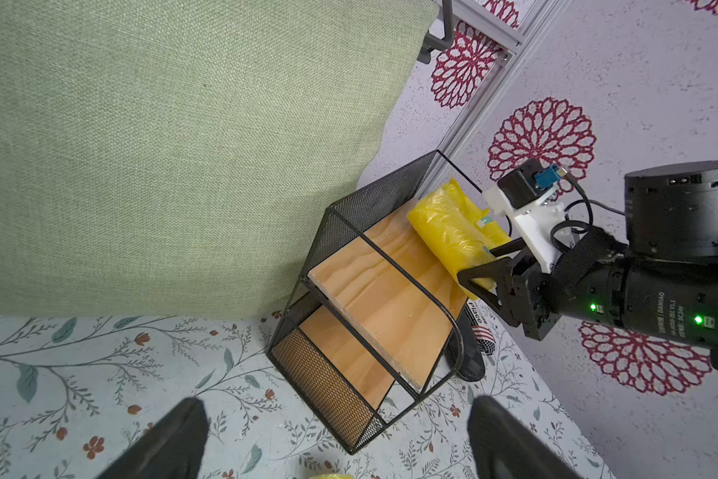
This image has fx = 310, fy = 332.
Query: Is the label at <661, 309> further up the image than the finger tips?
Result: yes
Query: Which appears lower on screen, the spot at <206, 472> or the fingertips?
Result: the spot at <206, 472>
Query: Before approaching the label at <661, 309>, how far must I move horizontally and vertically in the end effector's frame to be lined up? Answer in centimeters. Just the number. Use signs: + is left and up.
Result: [-23.2, -5.7]
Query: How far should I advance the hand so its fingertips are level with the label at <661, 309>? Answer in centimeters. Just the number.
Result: 11.6
